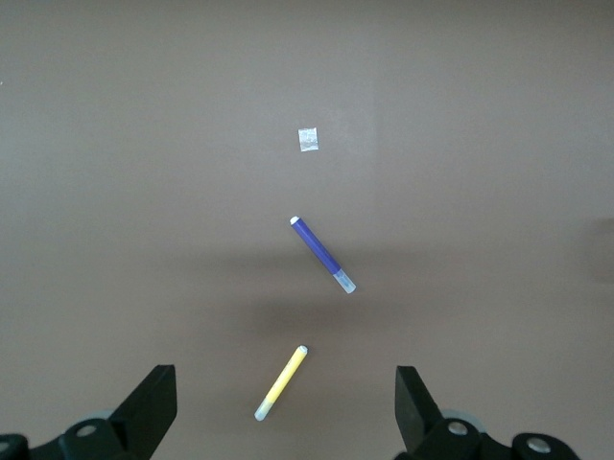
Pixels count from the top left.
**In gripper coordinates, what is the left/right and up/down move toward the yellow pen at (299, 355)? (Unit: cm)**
0.5 cm to the left / 14.5 cm down

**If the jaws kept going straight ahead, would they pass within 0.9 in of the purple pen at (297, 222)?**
no

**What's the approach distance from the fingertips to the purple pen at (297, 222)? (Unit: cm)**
35.3 cm

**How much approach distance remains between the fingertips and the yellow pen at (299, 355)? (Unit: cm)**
36.1 cm

